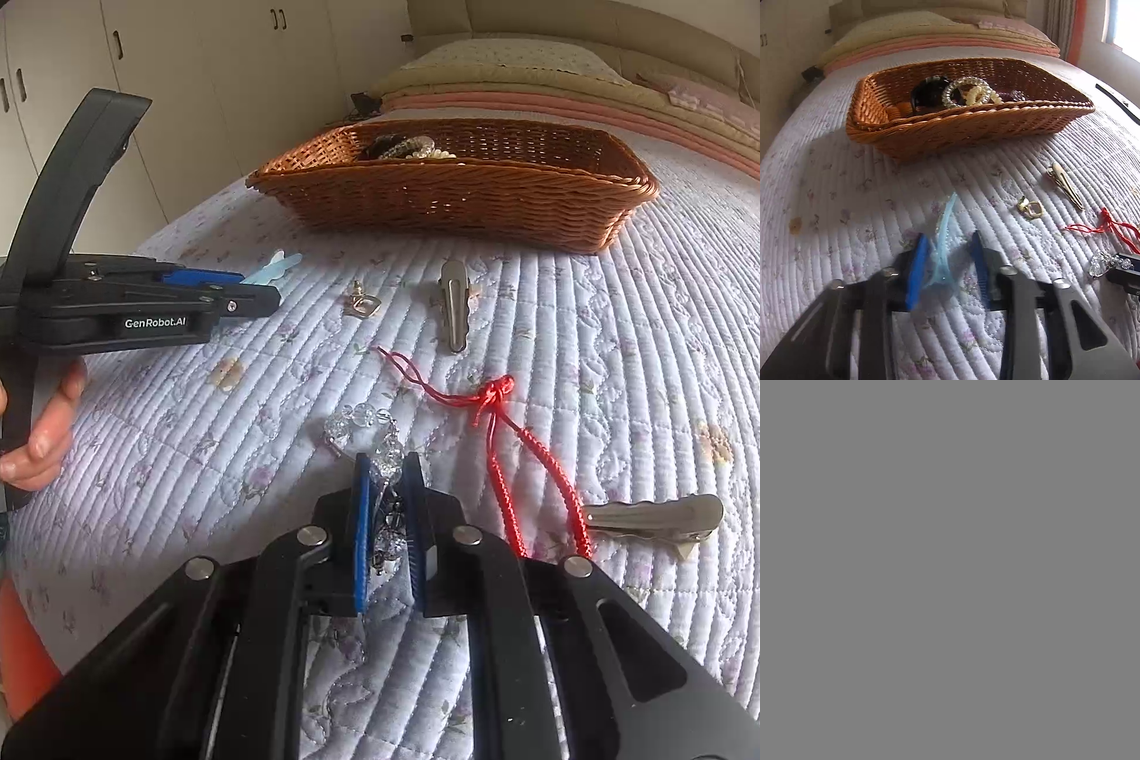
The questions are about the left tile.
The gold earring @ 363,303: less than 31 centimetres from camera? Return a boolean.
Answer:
True
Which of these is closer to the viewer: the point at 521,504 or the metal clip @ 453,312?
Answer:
The point at 521,504
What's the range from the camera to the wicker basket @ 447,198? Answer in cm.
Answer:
19.6 centimetres
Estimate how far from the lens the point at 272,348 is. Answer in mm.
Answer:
182 millimetres
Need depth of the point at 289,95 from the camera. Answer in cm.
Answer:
126.7 centimetres
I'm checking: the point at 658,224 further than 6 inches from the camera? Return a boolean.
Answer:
True
